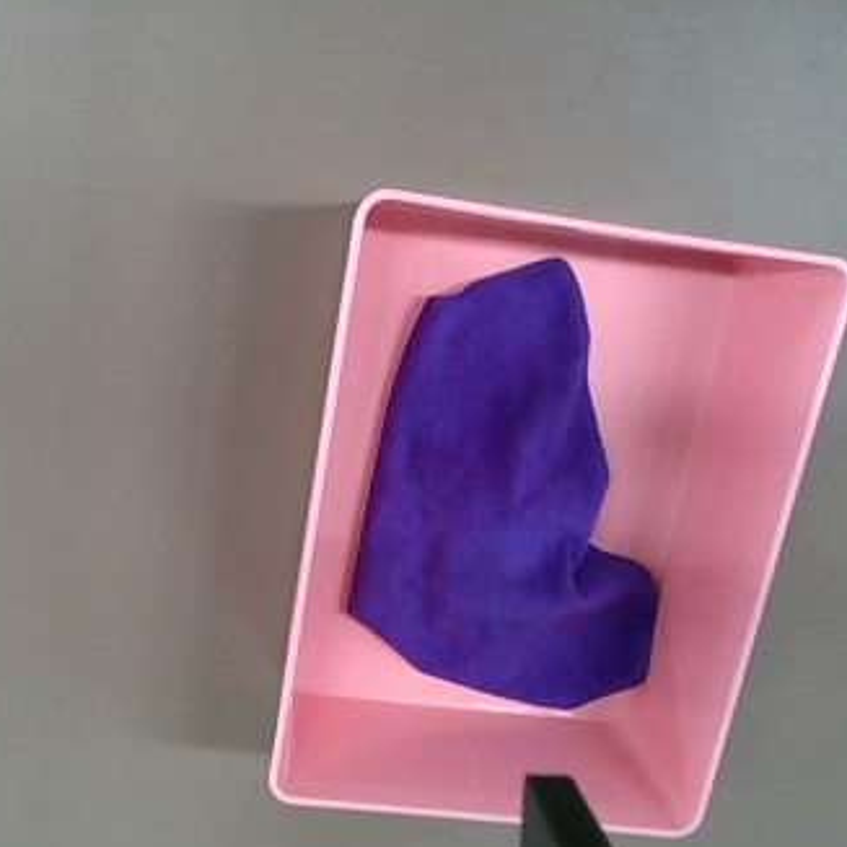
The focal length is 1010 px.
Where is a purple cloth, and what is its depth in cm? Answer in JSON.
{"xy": [485, 581], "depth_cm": 57.6}
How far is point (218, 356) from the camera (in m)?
0.562
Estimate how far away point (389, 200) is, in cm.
46.4
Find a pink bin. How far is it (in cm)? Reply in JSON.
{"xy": [716, 335], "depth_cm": 57.2}
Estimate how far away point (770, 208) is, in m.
0.554
